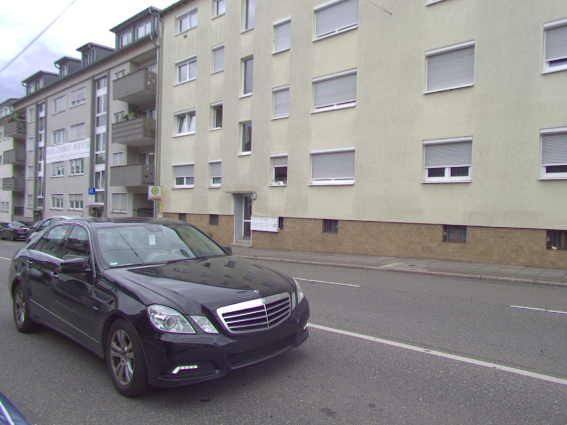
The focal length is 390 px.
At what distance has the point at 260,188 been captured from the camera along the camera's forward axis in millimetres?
18132

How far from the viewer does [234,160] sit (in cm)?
1943

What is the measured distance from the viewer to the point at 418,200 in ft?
42.4

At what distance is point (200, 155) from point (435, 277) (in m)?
14.8

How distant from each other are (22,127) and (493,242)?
45.2 m

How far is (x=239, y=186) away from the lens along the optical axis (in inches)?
755

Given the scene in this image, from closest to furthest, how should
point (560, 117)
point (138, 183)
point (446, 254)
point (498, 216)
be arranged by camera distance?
point (560, 117), point (498, 216), point (446, 254), point (138, 183)

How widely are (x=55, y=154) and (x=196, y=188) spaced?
21626mm

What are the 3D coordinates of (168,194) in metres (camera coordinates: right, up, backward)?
(-6.63, 1.03, -23.53)

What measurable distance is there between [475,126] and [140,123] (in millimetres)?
19027

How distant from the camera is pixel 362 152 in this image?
14428 millimetres

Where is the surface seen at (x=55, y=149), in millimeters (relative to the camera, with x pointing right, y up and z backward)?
(-19992, 5446, -36312)

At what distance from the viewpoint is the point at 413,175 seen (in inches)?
512

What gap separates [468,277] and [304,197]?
26.2ft

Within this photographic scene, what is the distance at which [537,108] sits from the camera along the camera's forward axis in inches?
414

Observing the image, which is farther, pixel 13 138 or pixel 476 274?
pixel 13 138

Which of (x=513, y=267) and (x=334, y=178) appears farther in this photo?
(x=334, y=178)

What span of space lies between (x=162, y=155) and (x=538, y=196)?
65.0 feet

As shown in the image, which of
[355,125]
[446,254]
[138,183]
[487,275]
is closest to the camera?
[487,275]

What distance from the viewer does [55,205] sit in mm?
36311

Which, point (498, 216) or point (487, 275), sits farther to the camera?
point (498, 216)

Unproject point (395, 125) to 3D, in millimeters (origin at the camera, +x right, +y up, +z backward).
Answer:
(3921, 2975, -13482)

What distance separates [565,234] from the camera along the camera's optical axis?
1017cm
